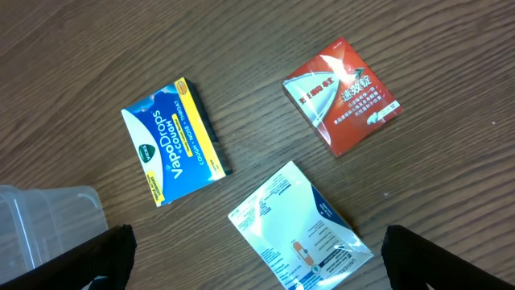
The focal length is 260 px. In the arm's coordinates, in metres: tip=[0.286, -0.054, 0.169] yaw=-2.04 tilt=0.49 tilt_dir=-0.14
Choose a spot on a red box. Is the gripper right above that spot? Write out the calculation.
Red box: pixel (344, 101)
Where the gripper would land: (282, 187)
Gap right in the image ≈ 0.055 m
Gap up in the image ≈ 0.078 m
Image right, in the arm's axes = (cos(yaw), sin(yaw)) = (cos(-2.04), sin(-2.04)) = (-0.452, -0.892)
Image up, in the arm's axes = (-sin(yaw), cos(yaw)) = (0.892, -0.452)
Move = gap right × image right + gap up × image up = 0.055 × (-0.452, -0.892) + 0.078 × (0.892, -0.452) = (0.045, -0.084) m
Goal = tip + move = (0.286, -0.054) + (0.045, -0.084) = (0.331, -0.138) m
Distance to move = √(0.045² + (-0.084)²) = 0.095 m
Lined up (within 0.02 m)? 0.095 ≥ 0.02, so no
